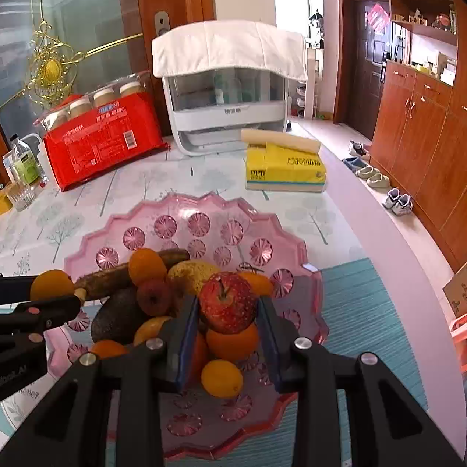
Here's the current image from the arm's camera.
(1) In the image, to move the pink scalloped fruit tray at (212,217) to the dark avocado, is the direction down or up?
Solution: down
(2) With fingers that open to 3.9 cm, is the red apple too wide for the gripper to close around it? Yes or no?
Solution: no
(3) Imagine someone sliding the dark avocado over to the red apple. Right or left, in the image?
Solution: right
(4) To get to the pink scalloped fruit tray at (212,217), what vertical direction in the photo does the red apple need to move in?
Solution: up
(5) Which direction, right or left, gets the dark avocado over to the pink scalloped fruit tray at (212,217)?
Solution: right
